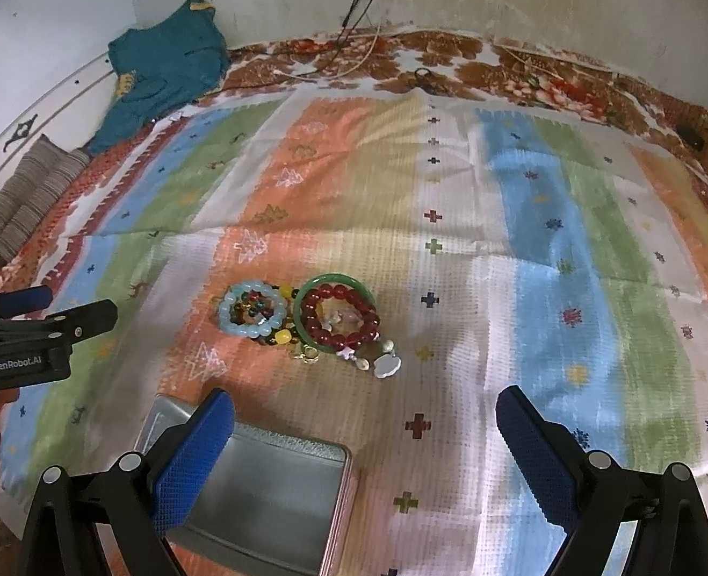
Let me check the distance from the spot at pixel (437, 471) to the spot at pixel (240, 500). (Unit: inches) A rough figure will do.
6
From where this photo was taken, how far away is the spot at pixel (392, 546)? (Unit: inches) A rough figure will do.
7
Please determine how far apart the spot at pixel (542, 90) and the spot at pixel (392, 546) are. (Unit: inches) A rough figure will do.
33
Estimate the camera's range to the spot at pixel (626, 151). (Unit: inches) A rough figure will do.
17
